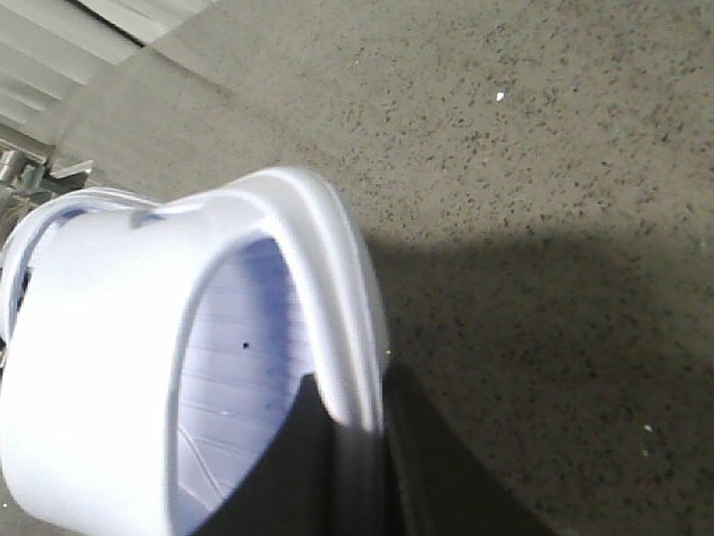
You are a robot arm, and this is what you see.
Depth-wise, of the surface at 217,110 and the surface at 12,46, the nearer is the surface at 217,110.
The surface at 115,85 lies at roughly 0.96 metres from the camera.
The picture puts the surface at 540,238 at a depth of 0.27 metres.
